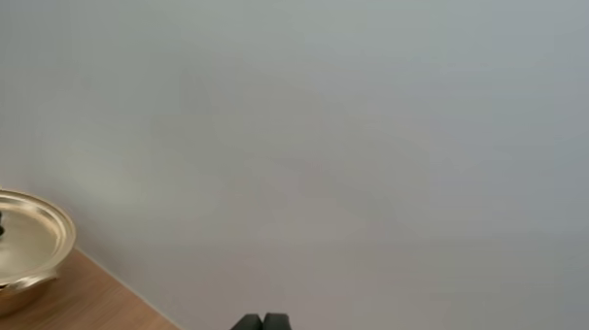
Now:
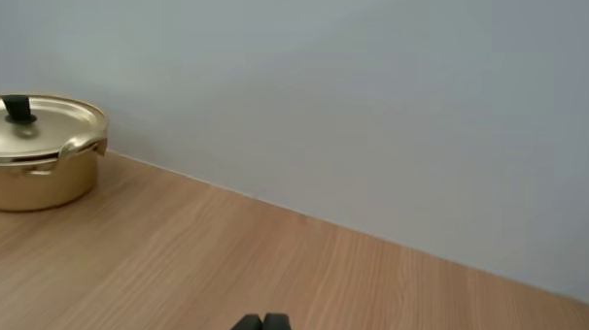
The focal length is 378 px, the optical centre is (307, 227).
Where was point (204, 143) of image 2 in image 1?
[163, 278]
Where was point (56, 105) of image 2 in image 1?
[33, 213]
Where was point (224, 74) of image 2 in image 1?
[194, 235]
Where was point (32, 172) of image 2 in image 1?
out of view
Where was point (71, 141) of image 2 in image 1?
[22, 279]
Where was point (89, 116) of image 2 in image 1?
[59, 234]
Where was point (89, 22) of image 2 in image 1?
[90, 148]
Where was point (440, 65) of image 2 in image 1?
[383, 309]
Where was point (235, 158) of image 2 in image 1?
[187, 302]
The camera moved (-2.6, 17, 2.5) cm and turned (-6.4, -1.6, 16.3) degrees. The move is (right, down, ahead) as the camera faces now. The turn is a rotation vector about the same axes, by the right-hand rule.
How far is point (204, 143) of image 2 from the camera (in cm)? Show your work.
In image 1: (163, 278)
Lens distortion: small
Without the rotation = (163, 278) rotated by (6.4, 1.6, -16.3) degrees = (190, 272)
Parallax in y = 272 - 143 = 129 px
Pixels from centre = 272 - 227 = 45 px
Depth = (focal length * move down - pixels from centre * move ahead) / parallax = (378 * 17 - 45 * 2.5) / 129 = (6426 - 112.5) / 129 = 6313.5 / 129 = 48.9 cm
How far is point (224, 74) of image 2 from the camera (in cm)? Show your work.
In image 1: (194, 235)
Lens distortion: small
Without the rotation = (194, 235) rotated by (6.4, 1.6, -16.3) degrees = (206, 223)
Parallax in y = 223 - 74 = 149 px
Pixels from centre = 223 - 227 = -4 px
Depth = (focal length * move down - pixels from centre * move ahead) / parallax = (378 * 17 - (-4) * 2.5) / 149 = (6426 - (-10)) / 149 = 6436 / 149 = 43.2 cm
